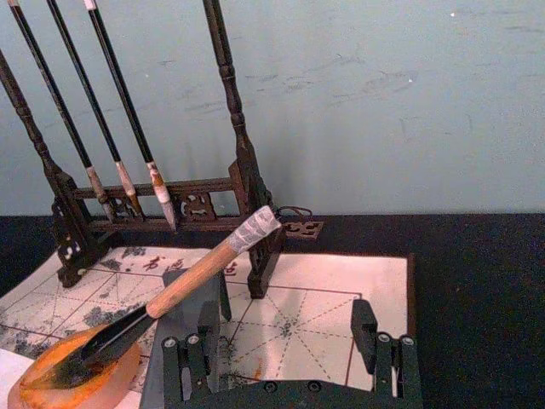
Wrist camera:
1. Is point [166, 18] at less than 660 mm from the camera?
yes
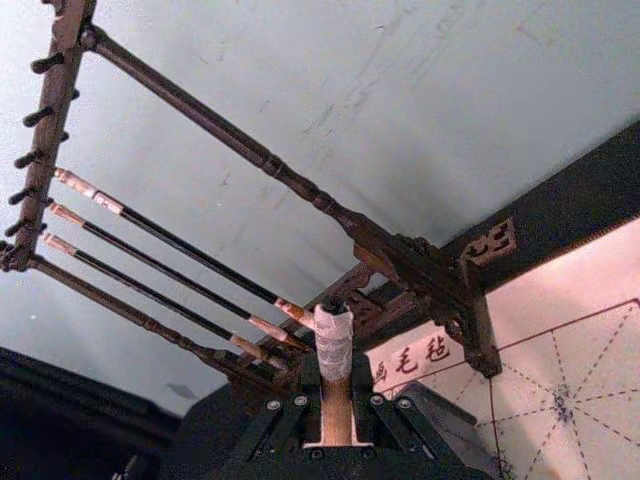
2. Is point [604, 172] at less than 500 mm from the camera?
yes
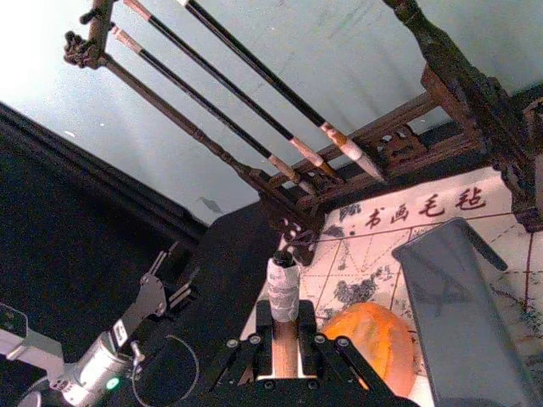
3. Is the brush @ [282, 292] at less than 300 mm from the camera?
yes
